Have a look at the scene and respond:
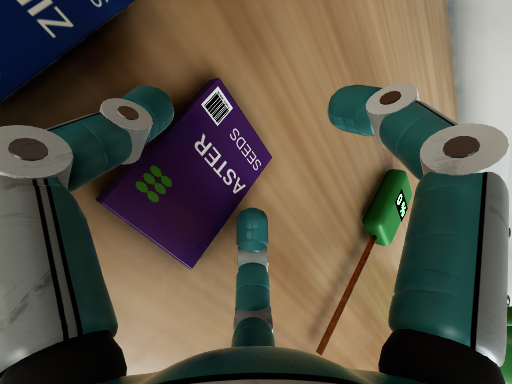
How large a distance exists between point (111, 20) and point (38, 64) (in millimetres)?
38

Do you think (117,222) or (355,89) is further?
(117,222)

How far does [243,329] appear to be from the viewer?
122mm

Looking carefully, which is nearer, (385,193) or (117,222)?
(117,222)

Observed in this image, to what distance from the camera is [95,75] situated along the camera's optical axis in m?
0.12

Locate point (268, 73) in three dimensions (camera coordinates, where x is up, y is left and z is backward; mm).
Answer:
(77, -8, -184)

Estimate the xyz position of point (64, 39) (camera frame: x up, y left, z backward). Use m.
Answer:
(0.055, 0.069, -0.102)

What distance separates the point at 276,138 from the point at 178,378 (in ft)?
0.58

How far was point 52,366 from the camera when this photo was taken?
0.04 m

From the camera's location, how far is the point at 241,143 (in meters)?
0.16

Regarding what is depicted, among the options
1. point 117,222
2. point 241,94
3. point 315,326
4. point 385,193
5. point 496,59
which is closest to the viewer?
point 117,222

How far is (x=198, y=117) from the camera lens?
0.14m

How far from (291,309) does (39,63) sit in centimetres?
22.7

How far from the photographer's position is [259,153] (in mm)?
175

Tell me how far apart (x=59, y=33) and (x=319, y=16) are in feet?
0.58

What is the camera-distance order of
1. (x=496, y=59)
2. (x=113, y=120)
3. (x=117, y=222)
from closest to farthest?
(x=113, y=120) < (x=117, y=222) < (x=496, y=59)

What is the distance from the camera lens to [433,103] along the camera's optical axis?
404mm

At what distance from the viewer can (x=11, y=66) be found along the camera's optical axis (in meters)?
0.09

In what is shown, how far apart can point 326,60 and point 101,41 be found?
0.16 meters

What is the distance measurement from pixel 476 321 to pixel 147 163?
0.405 feet

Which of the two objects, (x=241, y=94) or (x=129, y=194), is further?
(x=241, y=94)

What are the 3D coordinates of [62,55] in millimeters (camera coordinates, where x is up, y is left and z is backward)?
(51, 73, -106)

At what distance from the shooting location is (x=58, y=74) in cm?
11.0
